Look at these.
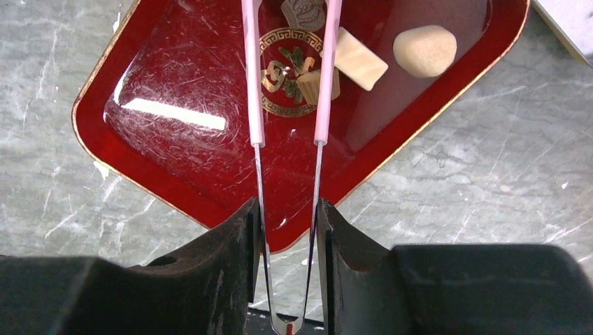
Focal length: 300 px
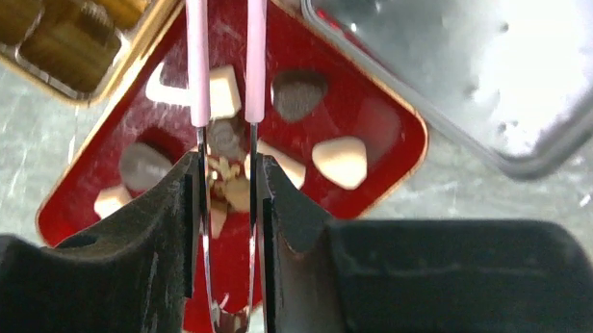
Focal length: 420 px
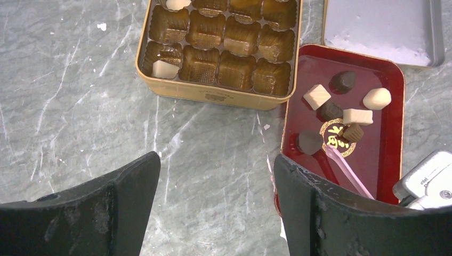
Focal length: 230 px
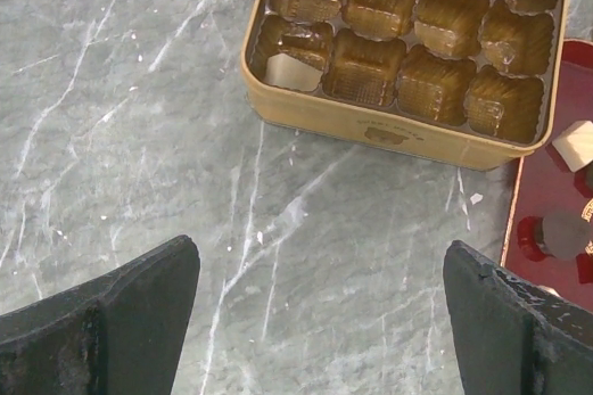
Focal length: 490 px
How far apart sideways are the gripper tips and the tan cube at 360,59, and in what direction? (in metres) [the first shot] 0.039m to the right
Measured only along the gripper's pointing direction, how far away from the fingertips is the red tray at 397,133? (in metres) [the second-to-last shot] roughly 0.117m
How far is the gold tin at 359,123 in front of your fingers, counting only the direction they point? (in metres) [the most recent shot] roughly 0.133m
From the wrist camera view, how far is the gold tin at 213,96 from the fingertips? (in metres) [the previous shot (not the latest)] roughly 0.143m
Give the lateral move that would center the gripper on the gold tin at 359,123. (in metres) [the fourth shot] 0.017m to the right
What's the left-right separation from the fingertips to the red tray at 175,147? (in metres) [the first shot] 0.082m to the left
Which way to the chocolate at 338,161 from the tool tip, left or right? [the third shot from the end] right
